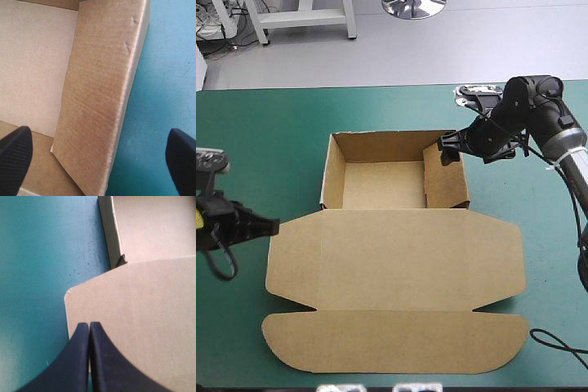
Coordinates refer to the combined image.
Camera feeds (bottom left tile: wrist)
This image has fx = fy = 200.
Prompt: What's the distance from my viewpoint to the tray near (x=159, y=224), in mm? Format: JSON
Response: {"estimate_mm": 423}

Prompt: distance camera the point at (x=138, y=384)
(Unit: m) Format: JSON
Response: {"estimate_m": 0.063}

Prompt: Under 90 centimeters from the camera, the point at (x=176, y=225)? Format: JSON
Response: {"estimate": true}

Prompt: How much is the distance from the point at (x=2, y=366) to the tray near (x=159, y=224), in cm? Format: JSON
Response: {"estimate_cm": 40.1}

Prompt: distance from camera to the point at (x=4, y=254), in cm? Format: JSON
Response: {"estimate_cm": 38.4}

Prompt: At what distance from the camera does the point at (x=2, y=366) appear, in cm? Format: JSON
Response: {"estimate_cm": 34.4}

